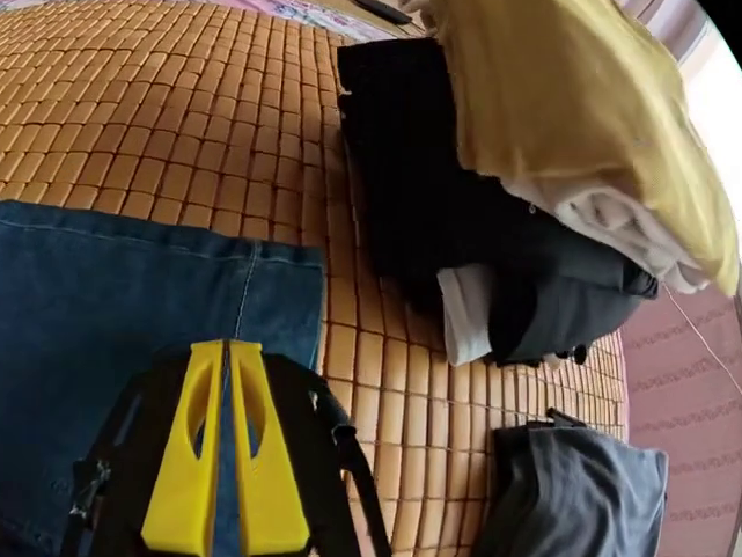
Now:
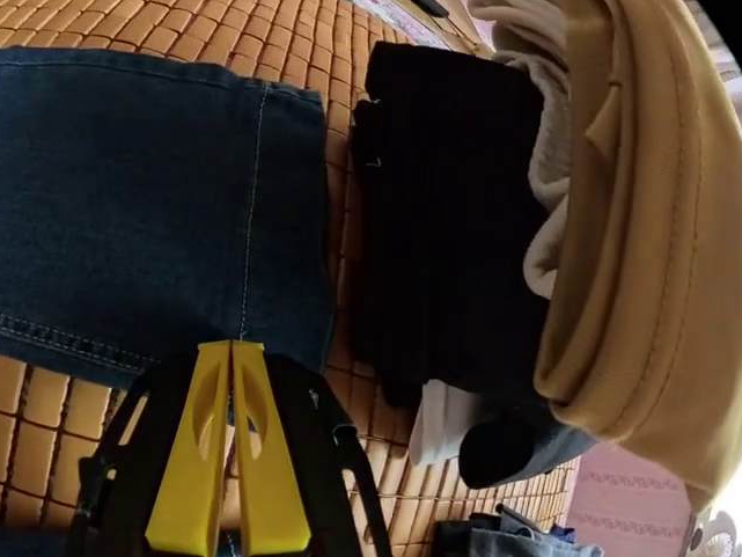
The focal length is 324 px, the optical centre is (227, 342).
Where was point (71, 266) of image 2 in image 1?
[153, 226]
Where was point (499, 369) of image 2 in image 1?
[481, 230]
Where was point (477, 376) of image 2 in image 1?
[468, 244]
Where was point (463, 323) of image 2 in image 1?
[444, 208]
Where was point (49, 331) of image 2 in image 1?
[141, 268]
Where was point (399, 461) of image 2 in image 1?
[442, 367]
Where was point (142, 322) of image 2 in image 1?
[211, 257]
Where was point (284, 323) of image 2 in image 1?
[317, 252]
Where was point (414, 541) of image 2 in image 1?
[477, 449]
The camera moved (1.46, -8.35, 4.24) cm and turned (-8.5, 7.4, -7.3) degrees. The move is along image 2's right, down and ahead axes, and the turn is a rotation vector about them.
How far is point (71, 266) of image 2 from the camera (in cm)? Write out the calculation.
Same point in image 1: (153, 226)
Lens distortion: too large to triangulate
Estimated depth ≈ 15.8 cm
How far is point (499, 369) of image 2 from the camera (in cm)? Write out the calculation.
Same point in image 1: (481, 230)
Lens distortion: too large to triangulate
Estimated depth ≈ 11.7 cm
